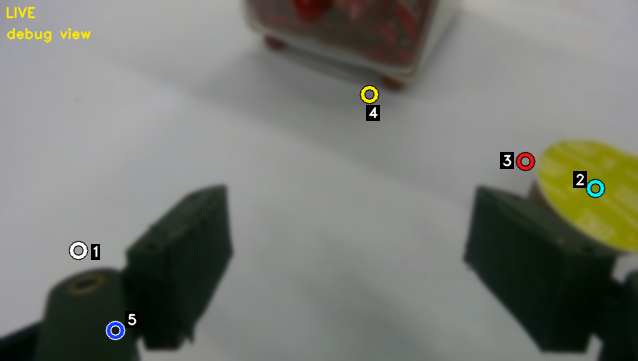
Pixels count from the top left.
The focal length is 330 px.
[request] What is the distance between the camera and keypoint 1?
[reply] approx. 5.7 inches
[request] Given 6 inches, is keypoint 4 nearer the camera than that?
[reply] no
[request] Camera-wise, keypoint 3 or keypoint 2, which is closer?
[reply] keypoint 2
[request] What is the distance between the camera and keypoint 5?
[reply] approx. 1.9 inches
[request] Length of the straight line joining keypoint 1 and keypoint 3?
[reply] approx. 9.0 inches
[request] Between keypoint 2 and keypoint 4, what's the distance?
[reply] approx. 5.1 inches
